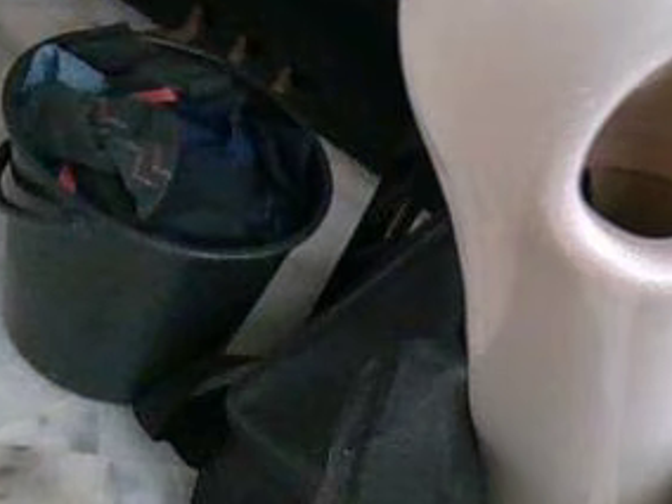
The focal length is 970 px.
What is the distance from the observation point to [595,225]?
0.202ft

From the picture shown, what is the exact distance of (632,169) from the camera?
0.061 m

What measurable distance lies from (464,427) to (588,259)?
23mm

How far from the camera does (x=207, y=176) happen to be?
887mm

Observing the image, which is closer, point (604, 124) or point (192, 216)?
point (604, 124)

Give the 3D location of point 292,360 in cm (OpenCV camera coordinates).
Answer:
(-3.5, 9.1, 80.9)

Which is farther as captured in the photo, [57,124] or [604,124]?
[57,124]

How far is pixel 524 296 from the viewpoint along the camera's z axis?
6.8 centimetres

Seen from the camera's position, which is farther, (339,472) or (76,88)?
(76,88)

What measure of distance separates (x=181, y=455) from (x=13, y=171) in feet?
1.027

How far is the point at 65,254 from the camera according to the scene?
33.95 inches

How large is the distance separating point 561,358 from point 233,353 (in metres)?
0.954

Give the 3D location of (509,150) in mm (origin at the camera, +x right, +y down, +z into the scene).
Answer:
(11, -7, 63)

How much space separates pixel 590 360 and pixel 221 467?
79.3 cm

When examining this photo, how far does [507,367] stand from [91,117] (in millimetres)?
835

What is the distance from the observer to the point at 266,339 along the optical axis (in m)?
1.101

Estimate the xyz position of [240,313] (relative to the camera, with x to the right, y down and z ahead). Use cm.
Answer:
(-8.8, 6.0, 93.6)

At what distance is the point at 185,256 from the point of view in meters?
0.821

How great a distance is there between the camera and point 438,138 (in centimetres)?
6.7

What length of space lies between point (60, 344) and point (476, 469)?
914 millimetres

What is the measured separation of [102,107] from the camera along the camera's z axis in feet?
2.888
